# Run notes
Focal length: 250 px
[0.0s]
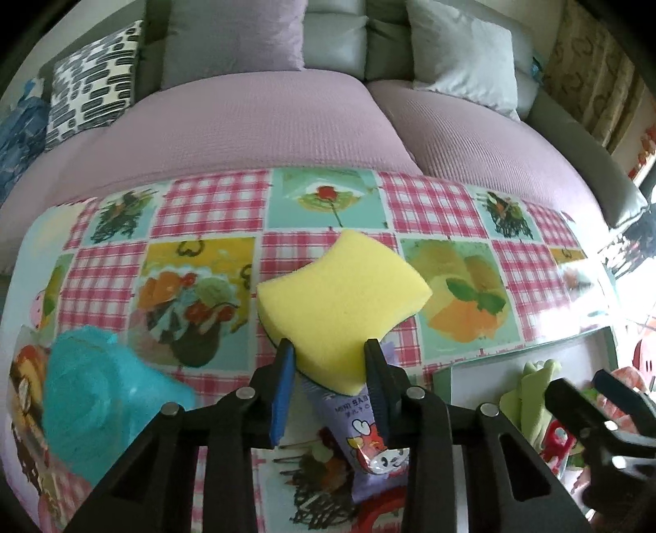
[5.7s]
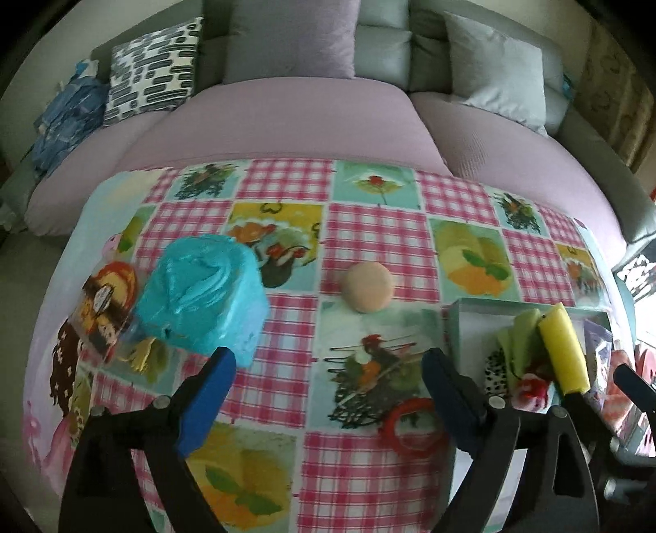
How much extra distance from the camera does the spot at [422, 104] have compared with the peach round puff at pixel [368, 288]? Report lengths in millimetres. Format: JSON {"answer_mm": 354}
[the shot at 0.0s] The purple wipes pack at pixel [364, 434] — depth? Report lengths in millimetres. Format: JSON {"answer_mm": 127}
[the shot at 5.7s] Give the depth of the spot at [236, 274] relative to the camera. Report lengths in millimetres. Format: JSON {"answer_mm": 151}
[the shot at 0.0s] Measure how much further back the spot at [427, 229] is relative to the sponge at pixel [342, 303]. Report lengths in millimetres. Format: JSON {"answer_mm": 100}
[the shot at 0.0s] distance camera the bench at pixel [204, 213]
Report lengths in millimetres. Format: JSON {"answer_mm": 222}
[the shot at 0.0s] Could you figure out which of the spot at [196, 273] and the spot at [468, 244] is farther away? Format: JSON {"answer": "spot at [468, 244]"}
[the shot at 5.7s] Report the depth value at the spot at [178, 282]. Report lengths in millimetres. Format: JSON {"answer_mm": 143}
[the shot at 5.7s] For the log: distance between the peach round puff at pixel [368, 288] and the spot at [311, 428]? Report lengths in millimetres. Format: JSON {"answer_mm": 132}
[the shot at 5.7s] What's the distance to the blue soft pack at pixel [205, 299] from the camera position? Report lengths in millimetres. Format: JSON {"answer_mm": 140}
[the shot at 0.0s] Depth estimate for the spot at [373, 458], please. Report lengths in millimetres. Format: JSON {"answer_mm": 119}
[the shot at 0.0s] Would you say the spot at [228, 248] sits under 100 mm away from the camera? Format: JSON {"answer": false}
